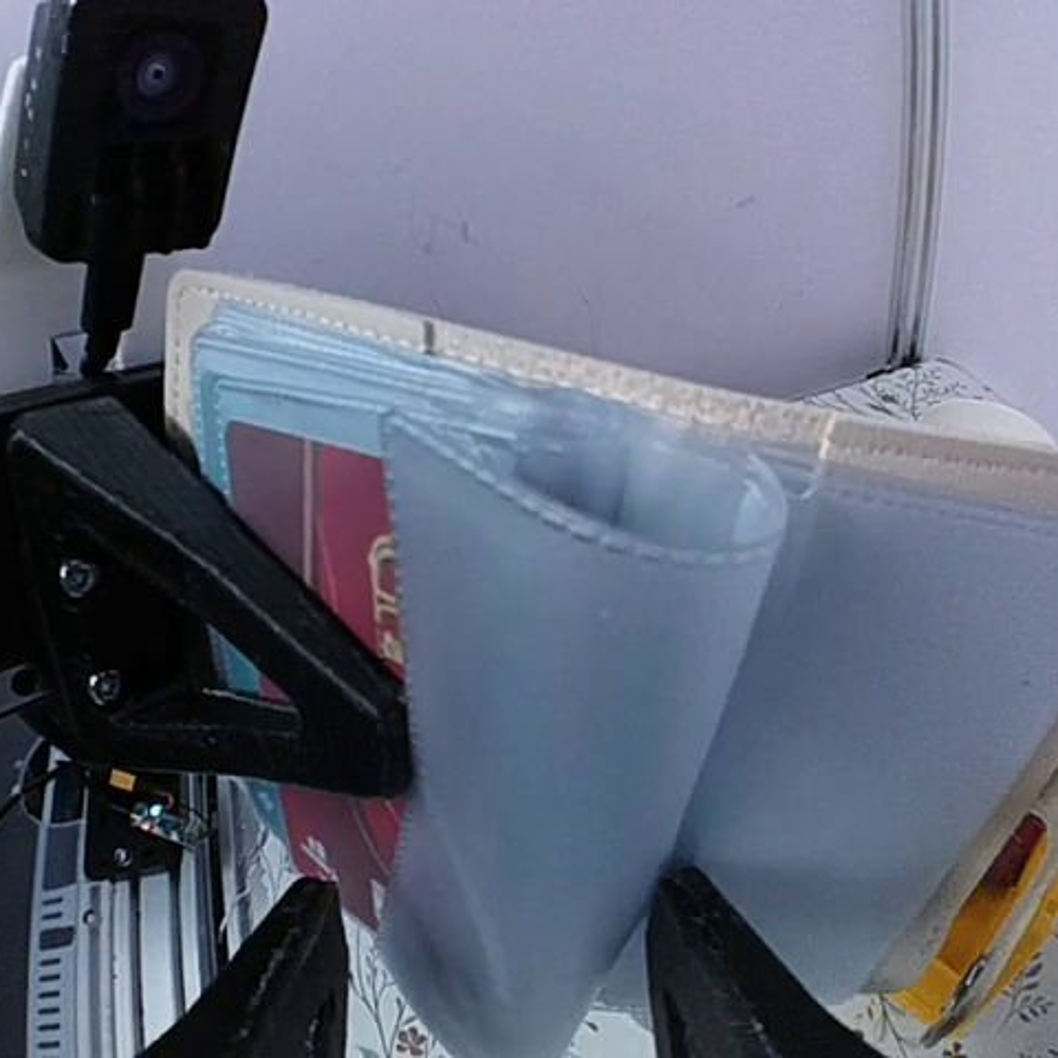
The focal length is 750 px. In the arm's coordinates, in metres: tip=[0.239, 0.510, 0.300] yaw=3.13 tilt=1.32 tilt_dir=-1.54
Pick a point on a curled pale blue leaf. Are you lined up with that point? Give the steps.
Curled pale blue leaf: at (549, 728)
Where the gripper would land if lowered straight down: (496, 909)
Offset right in the picture ≈ 0.012 m
Offset up in the picture ≈ 0.002 m
Picture right, in the arm's axes = (cos(yaw), sin(yaw)) = (cos(3.13), sin(3.13)) = (-1.000, 0.012)
Picture up, in the arm's axes = (-sin(yaw), cos(yaw)) = (-0.012, -1.000)
Move = offset right · picture right + offset up · picture up = 0.012 · (-1.000, 0.012) + 0.002 · (-0.012, -1.000) = (-0.012, -0.002) m
Target = tip + move = (0.239, 0.510) + (-0.012, -0.002) = (0.227, 0.508) m
Distance to move = √((-0.012)² + (-0.002)²) = 0.012 m
Lined up (within 0.02 m)? 0.012 < 0.02, so yes
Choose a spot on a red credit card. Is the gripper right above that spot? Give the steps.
Red credit card: at (331, 574)
Where the gripper would land if lowered straight down: (496, 909)
Offset right in the picture ≈ -0.012 m
Offset up in the picture ≈ 0.027 m
Picture right, in the arm's axes = (cos(yaw), sin(yaw)) = (cos(3.13), sin(3.13)) = (-1.000, 0.012)
Picture up, in the arm's axes = (-sin(yaw), cos(yaw)) = (-0.012, -1.000)
Move = offset right · picture right + offset up · picture up = -0.012 · (-1.000, 0.012) + 0.027 · (-0.012, -1.000) = (0.012, -0.027) m
Target = tip + move = (0.239, 0.510) + (0.012, -0.027) = (0.251, 0.483) m
Distance to move = √(0.012² + (-0.027)²) = 0.030 m
Lined up (within 0.02 m)? 0.030 ≥ 0.02, so no
